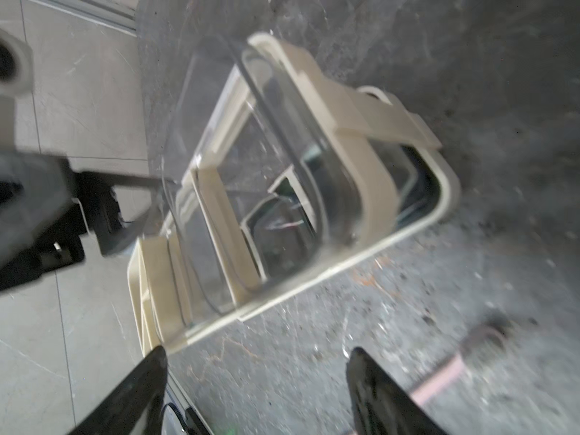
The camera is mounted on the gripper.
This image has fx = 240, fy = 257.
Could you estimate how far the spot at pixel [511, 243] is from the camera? ~4.9 in.
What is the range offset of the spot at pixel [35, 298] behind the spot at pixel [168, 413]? ~13.8 in.
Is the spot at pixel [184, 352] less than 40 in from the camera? Yep.
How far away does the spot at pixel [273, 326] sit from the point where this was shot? ~9.7 in.
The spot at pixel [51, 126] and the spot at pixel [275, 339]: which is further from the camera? The spot at pixel [51, 126].
